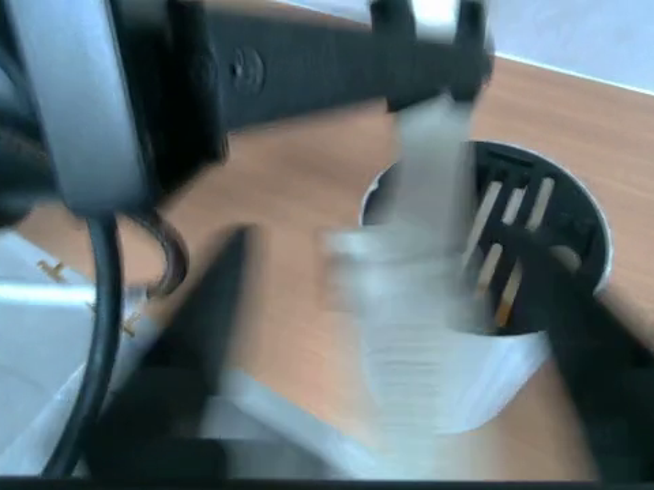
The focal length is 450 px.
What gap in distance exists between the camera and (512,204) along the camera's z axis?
267 mm

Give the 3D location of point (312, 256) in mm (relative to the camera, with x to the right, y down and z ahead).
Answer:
(-16, 13, 506)

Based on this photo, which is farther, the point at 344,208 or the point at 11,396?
the point at 11,396

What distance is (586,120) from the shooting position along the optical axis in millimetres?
594

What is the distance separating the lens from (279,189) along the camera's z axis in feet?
1.891

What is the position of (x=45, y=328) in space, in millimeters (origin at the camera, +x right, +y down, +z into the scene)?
(-680, 203, 1099)

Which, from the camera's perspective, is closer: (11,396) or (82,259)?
(82,259)

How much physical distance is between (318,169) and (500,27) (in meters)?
0.352

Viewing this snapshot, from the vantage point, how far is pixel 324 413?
39.8 centimetres

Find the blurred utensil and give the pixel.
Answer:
(421, 272)

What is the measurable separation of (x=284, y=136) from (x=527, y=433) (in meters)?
0.480

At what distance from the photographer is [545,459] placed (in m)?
0.355

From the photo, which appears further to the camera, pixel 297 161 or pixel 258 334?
pixel 297 161

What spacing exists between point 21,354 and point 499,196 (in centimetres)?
118.6

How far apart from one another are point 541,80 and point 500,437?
0.524m

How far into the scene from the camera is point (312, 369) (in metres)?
0.424

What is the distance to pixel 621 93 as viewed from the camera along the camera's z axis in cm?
60.2

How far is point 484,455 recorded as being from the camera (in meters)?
0.362
